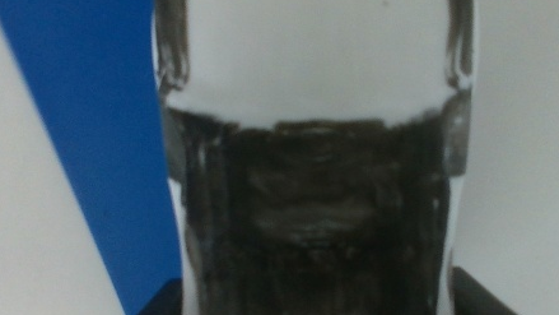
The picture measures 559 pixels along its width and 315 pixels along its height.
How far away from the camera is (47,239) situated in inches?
6.43

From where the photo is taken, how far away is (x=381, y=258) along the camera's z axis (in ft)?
0.239

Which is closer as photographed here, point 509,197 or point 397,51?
point 397,51

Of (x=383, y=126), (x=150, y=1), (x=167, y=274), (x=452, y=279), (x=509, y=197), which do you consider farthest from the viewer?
(x=509, y=197)

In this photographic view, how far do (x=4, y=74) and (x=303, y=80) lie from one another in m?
0.104

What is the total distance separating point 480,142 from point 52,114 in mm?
129

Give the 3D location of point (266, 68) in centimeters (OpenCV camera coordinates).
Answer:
(-0.2, -1.1, 7.1)

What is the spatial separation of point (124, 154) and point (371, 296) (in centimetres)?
10.0

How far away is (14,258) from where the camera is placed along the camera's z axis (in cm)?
16.5

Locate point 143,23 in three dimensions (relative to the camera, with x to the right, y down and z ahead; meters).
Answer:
(-0.033, -0.033, 0.145)

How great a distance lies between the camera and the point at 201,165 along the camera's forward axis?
0.245 feet

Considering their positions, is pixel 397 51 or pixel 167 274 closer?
pixel 397 51

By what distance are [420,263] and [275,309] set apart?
11.8 centimetres

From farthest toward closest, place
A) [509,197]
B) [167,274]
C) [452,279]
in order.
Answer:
[509,197] → [167,274] → [452,279]

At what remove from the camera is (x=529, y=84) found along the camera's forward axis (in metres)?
0.182

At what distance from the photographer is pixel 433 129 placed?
7.6 cm

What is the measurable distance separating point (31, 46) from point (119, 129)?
0.093ft

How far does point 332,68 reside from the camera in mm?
71

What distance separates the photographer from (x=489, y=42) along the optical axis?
176mm

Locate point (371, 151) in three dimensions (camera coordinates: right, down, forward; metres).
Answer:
(0.011, -0.001, 0.072)

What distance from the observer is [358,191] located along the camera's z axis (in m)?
0.072

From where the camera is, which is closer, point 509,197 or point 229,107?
point 229,107

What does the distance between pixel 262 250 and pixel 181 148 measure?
19 millimetres
